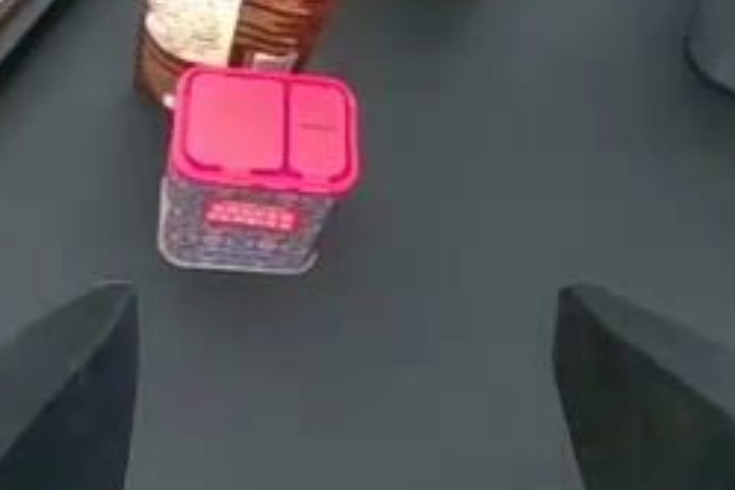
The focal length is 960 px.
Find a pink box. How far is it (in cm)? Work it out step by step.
Location: (261, 163)
Edges: (170, 164), (355, 179)
Span in pixels = √((355 − 170)² + (179 − 164)²) = 186 px
Actual span ≈ 6.5 cm
Depth = focal length × actual span ÷ span in pixels = 960 × 6.5 ÷ 186 = 33.5 cm
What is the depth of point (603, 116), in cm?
47.3
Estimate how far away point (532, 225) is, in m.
0.436
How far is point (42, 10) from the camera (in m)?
0.444
